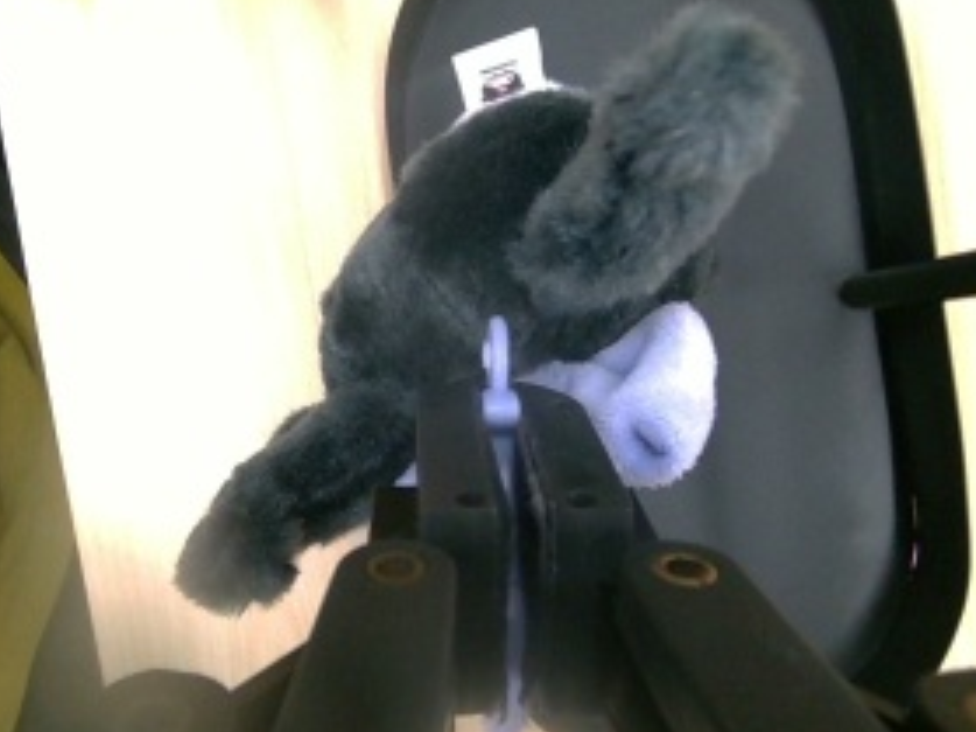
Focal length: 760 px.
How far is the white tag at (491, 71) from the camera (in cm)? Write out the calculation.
Actual size ≈ 2.8 cm
Edges: (458, 82), (539, 58)
Size in the image = sqrt((539 - 458)^2 + (82 - 58)^2) = 84 px
Distance from the camera = focal length * actual size / size in the image = 760 * 2.8 / 84 = 25.3 cm
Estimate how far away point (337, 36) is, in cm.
26.4
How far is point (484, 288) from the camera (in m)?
0.113
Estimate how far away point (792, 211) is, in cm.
25.0
